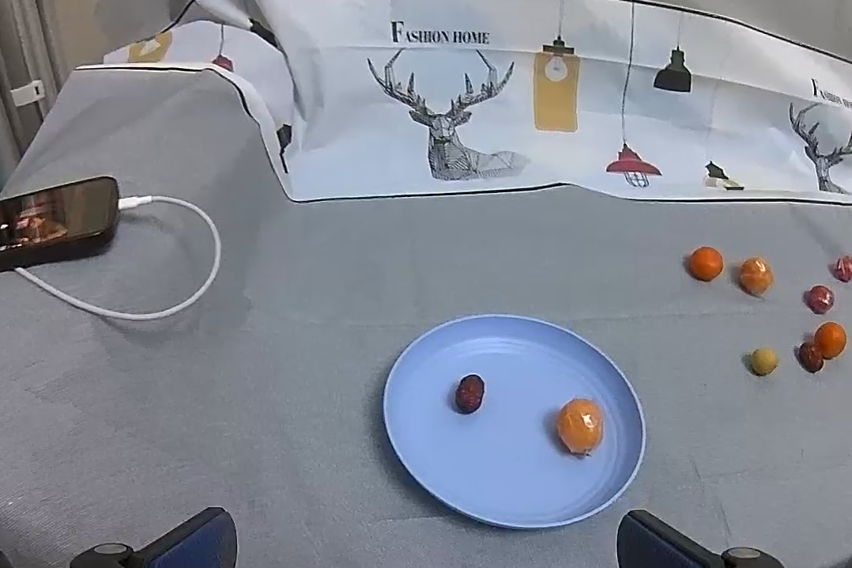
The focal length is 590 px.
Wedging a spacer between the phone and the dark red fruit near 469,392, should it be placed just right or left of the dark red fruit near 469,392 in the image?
left
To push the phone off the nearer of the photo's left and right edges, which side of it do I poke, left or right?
right
